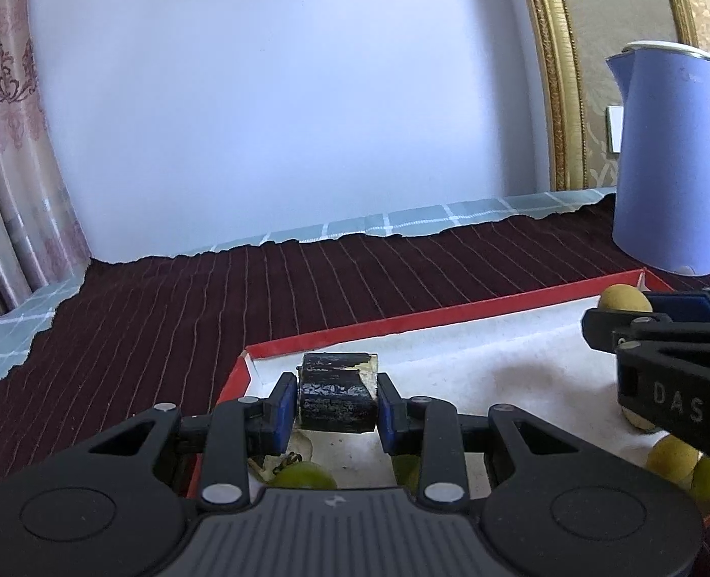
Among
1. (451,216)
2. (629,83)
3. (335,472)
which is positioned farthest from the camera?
(451,216)

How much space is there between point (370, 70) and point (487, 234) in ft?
1.50

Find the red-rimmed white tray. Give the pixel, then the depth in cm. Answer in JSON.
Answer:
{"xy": [389, 328], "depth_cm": 25.0}

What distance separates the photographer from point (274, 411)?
10.8 cm

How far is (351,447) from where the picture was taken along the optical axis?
204mm

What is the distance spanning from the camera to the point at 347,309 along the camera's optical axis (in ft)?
1.11

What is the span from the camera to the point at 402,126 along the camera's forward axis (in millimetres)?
722

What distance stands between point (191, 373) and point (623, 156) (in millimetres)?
485

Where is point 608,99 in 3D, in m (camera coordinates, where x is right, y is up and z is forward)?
(0.484, 0.354, 0.531)

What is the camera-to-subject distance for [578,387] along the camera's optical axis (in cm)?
20.5

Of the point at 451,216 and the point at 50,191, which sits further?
the point at 50,191

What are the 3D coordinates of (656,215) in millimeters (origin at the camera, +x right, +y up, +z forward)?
(310, 75, 292)

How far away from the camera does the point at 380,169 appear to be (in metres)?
0.77

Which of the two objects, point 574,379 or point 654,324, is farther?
point 574,379

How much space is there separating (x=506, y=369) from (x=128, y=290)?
486mm

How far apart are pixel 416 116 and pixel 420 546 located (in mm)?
774

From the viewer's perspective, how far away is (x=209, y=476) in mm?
63

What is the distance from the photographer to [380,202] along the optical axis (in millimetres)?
807
